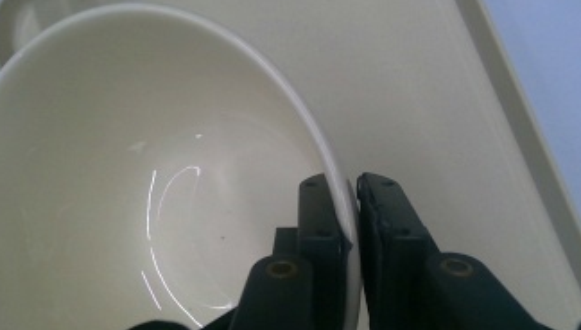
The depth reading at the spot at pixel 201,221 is 16.1 centimetres.
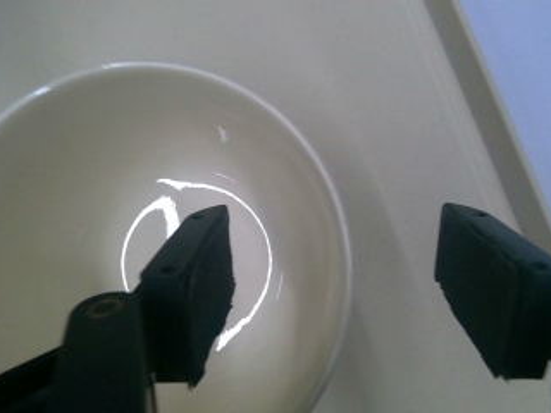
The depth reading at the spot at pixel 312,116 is 17.1 centimetres.
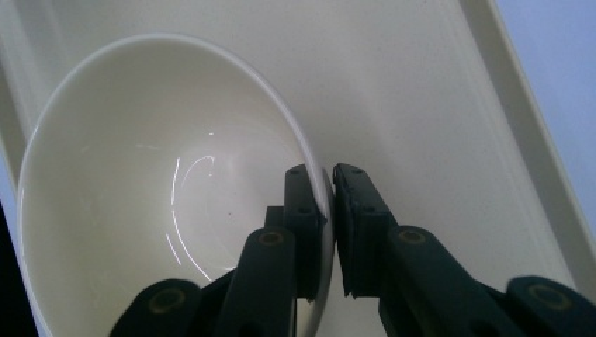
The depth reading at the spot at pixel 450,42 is 15.2 centimetres.
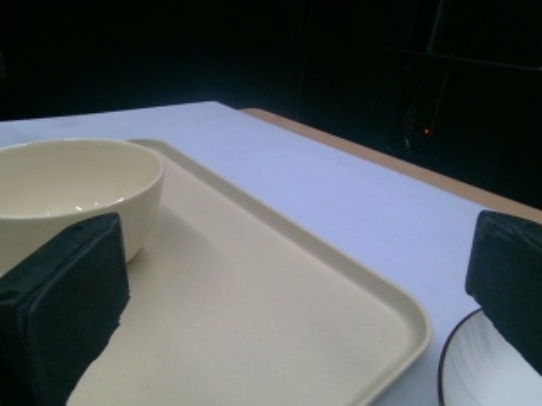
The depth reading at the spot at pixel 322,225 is 31.8 centimetres.
